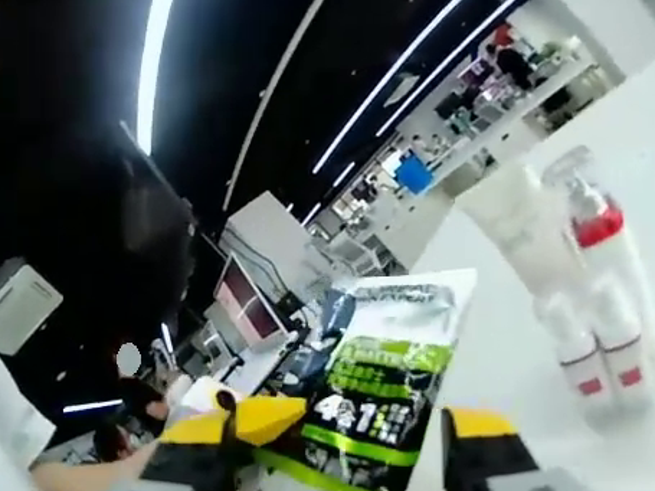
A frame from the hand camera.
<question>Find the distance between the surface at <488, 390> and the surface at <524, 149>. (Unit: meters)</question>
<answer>Approximately 2.219 meters</answer>
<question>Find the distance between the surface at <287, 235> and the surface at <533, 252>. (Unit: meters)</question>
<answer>Approximately 4.833 meters</answer>
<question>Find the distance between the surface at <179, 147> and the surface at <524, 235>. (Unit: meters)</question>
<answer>Approximately 3.249 meters</answer>
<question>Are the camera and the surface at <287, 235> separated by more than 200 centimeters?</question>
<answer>Yes</answer>
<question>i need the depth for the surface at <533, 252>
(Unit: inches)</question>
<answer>Approximately 6.5 inches</answer>
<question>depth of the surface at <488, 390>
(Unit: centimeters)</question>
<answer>Approximately 25.3 centimeters</answer>
